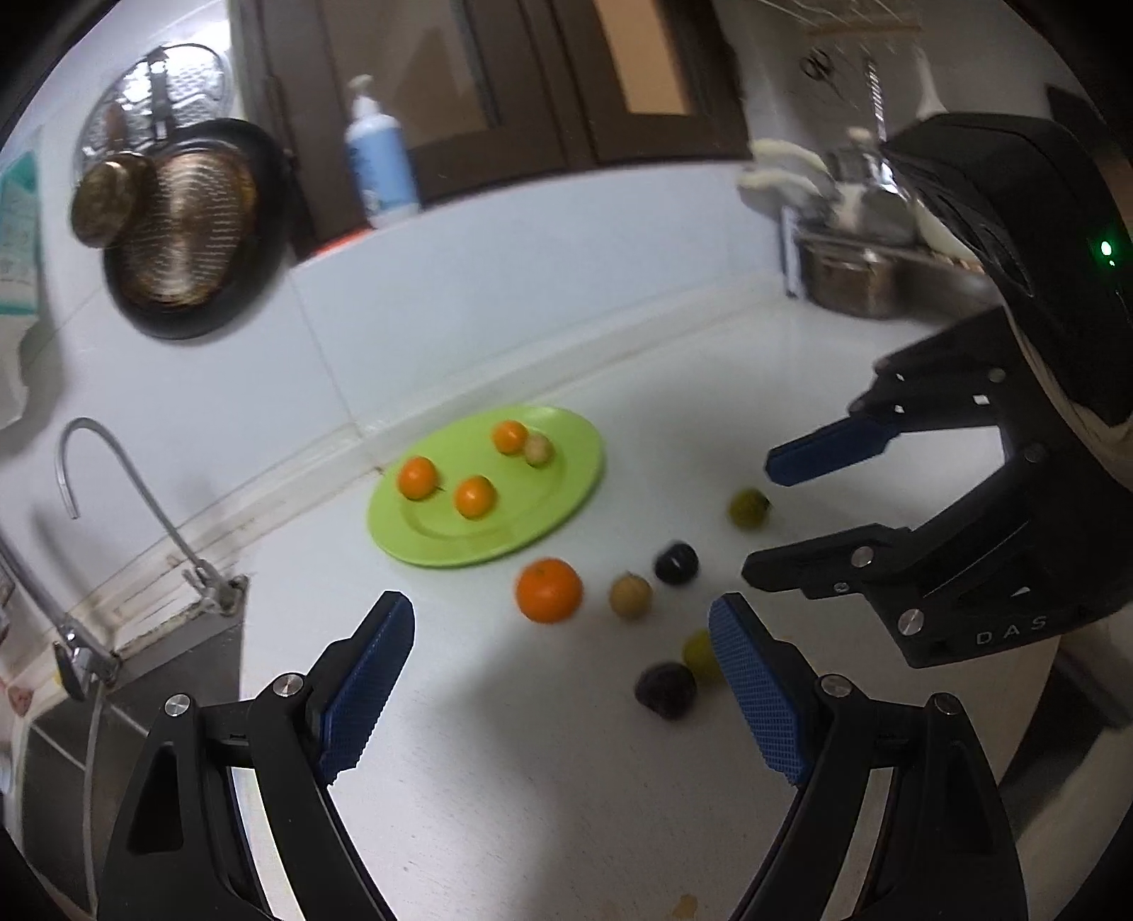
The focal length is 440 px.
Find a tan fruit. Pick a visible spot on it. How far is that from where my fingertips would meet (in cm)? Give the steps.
Where the fingertips would meet: at (560, 593), depth ≈ 13.1 cm
Tan fruit: at (631, 596), depth ≈ 23.6 cm
Ahead = object depth - fingertip depth = 23.6 - 13.1 = 10.5 cm
Right of the fingertips ≈ 3.9 cm
Down from the fingertips ≈ 3.0 cm
Straight-line distance = √(ahead² + right² + down²) = √(10.5² + 3.9² + 3.0²) = 11.6 cm
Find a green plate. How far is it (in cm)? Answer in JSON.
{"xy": [560, 489], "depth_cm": 34.1}
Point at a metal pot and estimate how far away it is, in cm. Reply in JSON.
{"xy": [857, 277], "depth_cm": 48.5}
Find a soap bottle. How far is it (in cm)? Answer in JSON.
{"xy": [379, 164], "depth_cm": 32.4}
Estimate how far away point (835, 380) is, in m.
0.405
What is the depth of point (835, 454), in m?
0.146
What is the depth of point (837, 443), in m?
0.143
